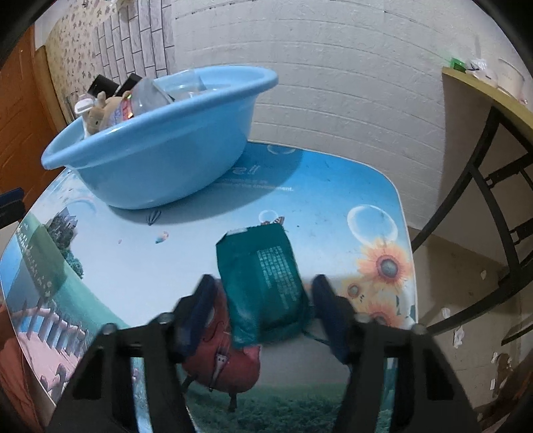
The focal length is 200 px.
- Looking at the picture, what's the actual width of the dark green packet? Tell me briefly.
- The dark green packet is roughly 47 mm across.
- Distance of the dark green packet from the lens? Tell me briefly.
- From the lens, the dark green packet is about 119 mm away.
